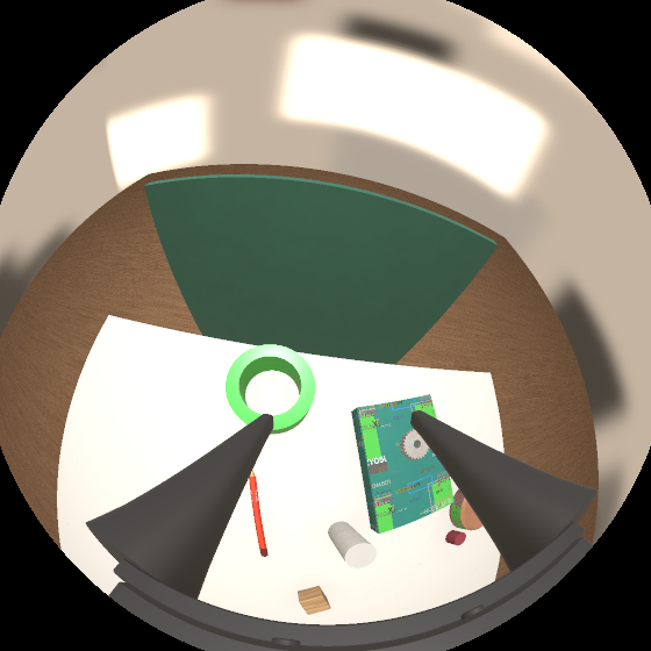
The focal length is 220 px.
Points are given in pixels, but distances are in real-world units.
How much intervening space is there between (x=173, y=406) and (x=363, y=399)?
27.9cm

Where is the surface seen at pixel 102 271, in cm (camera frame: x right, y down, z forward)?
(-221.2, -53.7, 127.4)

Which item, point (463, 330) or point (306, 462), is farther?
point (463, 330)

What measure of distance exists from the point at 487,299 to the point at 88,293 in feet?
13.443

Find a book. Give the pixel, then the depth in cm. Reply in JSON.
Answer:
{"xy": [392, 472], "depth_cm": 22.0}

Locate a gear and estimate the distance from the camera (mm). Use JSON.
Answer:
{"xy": [408, 445], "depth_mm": 233}

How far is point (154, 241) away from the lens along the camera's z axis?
1.592 m

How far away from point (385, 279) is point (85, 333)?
2.079 metres

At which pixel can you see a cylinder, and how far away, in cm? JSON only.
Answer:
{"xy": [351, 545], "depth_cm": 12.5}

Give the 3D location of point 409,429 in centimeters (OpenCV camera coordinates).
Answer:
(11.5, 14.2, 25.6)

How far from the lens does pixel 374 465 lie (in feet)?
0.734

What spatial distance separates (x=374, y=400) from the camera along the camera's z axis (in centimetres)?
30.3

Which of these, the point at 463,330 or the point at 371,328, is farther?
the point at 463,330

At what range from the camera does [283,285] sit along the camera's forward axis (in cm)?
56.3

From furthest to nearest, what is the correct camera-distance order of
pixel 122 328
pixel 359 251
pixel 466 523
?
pixel 359 251 > pixel 122 328 > pixel 466 523

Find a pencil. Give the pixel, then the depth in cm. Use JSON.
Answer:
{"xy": [257, 515], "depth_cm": 17.9}

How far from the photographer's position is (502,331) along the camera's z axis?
66.49 inches

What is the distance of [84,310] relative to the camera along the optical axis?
39.96 inches

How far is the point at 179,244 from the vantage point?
1.469 ft

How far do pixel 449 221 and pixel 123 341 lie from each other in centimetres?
67.8

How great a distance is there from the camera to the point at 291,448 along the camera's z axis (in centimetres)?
24.6
